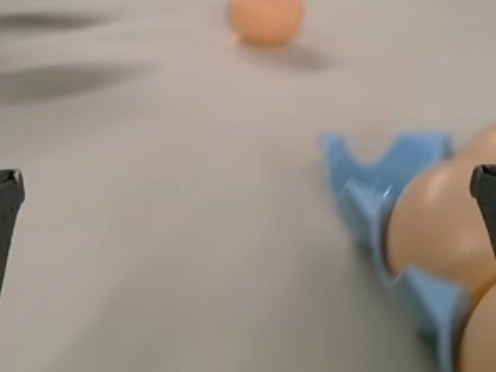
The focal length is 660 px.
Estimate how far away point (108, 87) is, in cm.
34.8
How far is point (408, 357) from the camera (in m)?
0.205
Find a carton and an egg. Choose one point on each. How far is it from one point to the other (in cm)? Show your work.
Carton: pixel (371, 166), depth ≈ 26.4 cm
Egg: pixel (268, 9), depth ≈ 41.4 cm
Difference across the image ≈ 9.6 cm
Depth difference = 41.4 - 26.4 = 15.0 cm
Distance = √(difference across the image² + depth difference²) = √(9.6² + 15.0²) = 17.8 cm
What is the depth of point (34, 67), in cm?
35.8
